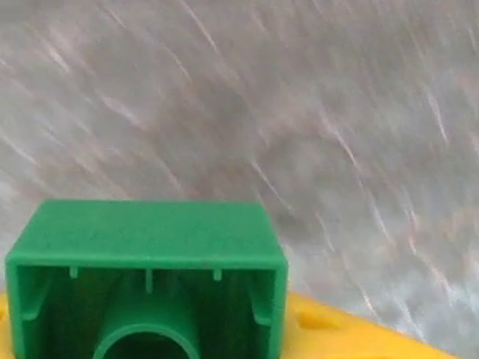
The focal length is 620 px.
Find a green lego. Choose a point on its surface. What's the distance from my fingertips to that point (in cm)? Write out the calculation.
Where the fingertips would meet: at (160, 324), depth ≈ 9.3 cm
Green lego: at (148, 303), depth ≈ 6.7 cm
Forward = object depth − fingertip depth = 6.7 − 9.3 = -2.6 cm
Right of the fingertips ≈ -0.1 cm
Down from the fingertips ≈ -1.2 cm
Total distance = √(forward² + right² + down²) = √((-2.6)² + (-0.1)² + (-1.2)²) = 2.9 cm
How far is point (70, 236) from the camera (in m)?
0.073
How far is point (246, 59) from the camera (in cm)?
15.8
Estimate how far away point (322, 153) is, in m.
0.156
